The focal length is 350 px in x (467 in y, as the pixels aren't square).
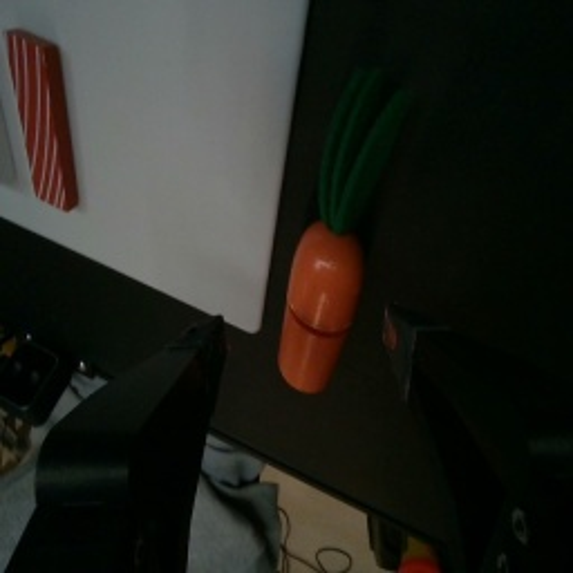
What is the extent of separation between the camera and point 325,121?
0.139 m

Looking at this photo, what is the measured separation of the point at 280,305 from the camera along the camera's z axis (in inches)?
7.37

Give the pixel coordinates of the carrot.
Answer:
(323, 307)

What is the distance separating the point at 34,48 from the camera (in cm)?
14.9

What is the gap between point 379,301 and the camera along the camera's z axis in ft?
0.543
